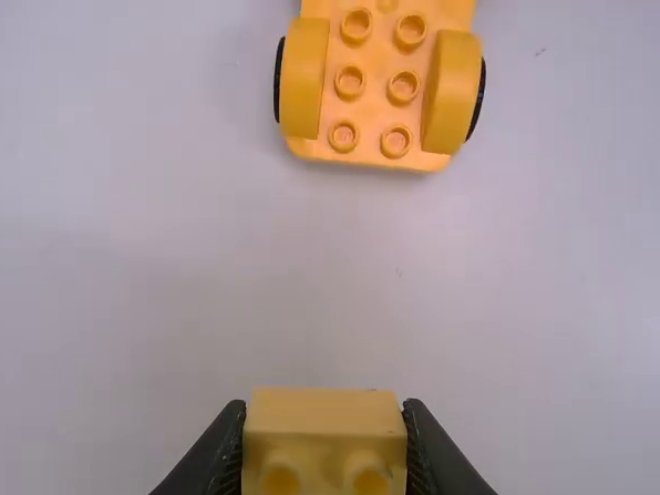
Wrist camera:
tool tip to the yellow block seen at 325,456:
11 mm
